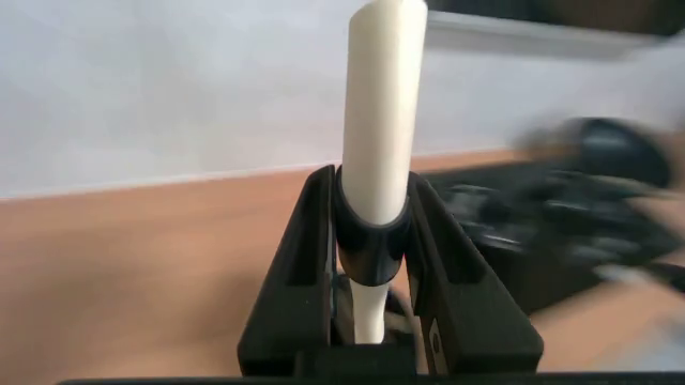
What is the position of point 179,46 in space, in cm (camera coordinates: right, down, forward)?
(-26.0, -24.0, 55.5)

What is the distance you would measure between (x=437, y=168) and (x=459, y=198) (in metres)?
0.142

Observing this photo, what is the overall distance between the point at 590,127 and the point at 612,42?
0.854 ft

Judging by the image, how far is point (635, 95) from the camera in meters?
1.309

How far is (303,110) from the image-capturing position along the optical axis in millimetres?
732

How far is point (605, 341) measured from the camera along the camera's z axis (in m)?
0.641

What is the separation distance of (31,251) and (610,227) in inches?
49.07

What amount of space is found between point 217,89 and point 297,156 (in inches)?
9.45

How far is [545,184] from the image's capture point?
1004 mm

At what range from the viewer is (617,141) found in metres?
1.076

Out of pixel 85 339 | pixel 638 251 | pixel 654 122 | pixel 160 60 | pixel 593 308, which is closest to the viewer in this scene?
pixel 85 339

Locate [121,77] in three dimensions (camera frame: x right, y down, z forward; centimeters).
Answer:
(-35.0, -18.9, 55.0)

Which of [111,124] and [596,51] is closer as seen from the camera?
[111,124]

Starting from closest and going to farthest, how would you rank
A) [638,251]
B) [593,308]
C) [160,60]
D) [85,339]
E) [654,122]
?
[85,339], [160,60], [593,308], [638,251], [654,122]

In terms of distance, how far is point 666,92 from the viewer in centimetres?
131.3

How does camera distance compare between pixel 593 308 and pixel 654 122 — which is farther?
pixel 654 122

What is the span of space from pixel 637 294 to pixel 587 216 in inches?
9.11

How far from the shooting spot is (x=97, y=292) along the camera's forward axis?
0.502m

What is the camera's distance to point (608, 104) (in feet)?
4.169

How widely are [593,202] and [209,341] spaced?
1.021 m

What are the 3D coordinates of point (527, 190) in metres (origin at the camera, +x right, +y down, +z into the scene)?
(0.514, -0.014, 0.961)

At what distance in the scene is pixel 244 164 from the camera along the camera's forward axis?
0.764m

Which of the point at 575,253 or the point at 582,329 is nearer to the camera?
the point at 582,329
